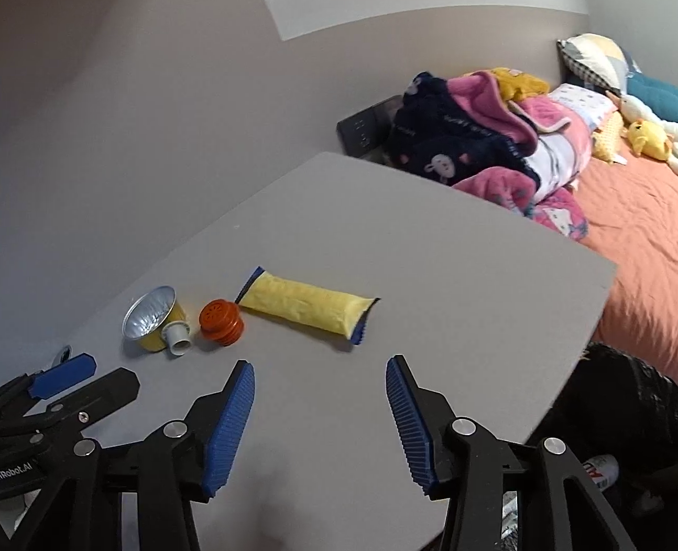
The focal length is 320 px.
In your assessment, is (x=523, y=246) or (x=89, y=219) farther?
(x=89, y=219)

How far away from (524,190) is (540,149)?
0.226m

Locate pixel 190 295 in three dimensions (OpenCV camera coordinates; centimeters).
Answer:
(-18.4, 2.5, 37.1)

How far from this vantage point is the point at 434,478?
6.3 cm

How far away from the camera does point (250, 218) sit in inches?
17.94

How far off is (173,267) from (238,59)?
1.080 ft

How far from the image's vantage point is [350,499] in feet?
0.569

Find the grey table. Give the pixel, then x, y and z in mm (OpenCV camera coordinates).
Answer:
(451, 273), at (104, -2, 283)

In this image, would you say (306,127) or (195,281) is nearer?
(195,281)

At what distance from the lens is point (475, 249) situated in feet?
0.962

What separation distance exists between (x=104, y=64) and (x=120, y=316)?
36.4 centimetres

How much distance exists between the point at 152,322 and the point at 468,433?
372 millimetres

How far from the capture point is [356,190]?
0.427 m

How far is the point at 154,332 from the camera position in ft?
0.964

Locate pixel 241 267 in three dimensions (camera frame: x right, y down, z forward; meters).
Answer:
(-0.118, -0.010, 0.378)

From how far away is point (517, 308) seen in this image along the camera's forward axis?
0.237 m

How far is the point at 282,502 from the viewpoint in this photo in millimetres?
181

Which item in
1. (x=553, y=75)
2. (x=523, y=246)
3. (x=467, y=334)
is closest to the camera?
(x=467, y=334)
